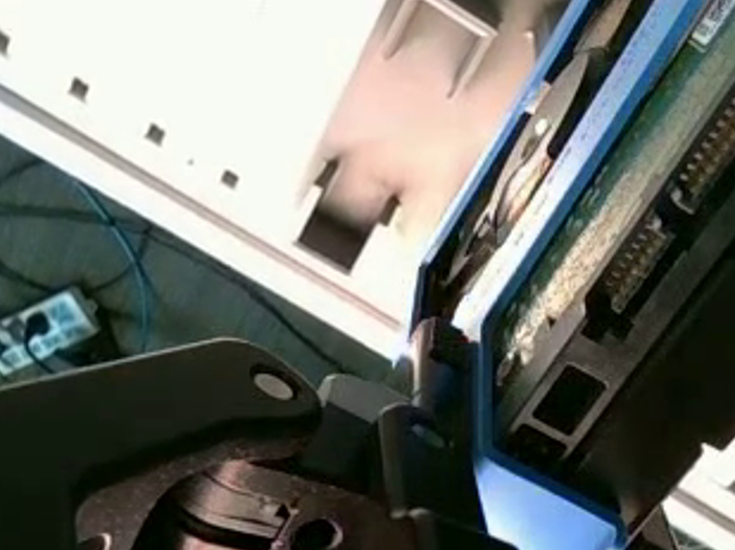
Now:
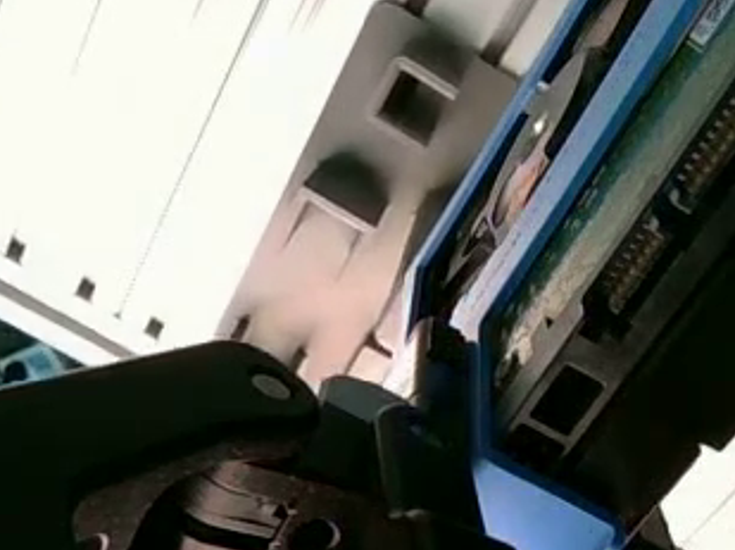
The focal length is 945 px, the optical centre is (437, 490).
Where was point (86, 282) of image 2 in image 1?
[155, 128]
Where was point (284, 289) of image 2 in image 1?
[376, 132]
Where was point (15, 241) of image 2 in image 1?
[78, 81]
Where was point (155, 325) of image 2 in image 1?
[230, 176]
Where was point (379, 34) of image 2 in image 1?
out of view
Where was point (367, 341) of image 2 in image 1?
hidden
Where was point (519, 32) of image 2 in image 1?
out of view
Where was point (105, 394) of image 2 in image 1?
on the gripper
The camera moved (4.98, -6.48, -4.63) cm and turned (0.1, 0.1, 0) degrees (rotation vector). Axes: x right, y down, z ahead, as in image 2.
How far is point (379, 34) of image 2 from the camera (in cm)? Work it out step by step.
In image 1: out of view, so can't triangulate
Depth ≈ 41.0 cm
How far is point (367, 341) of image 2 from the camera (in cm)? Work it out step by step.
In image 1: hidden, so can't triangulate
Depth ≈ 48.8 cm
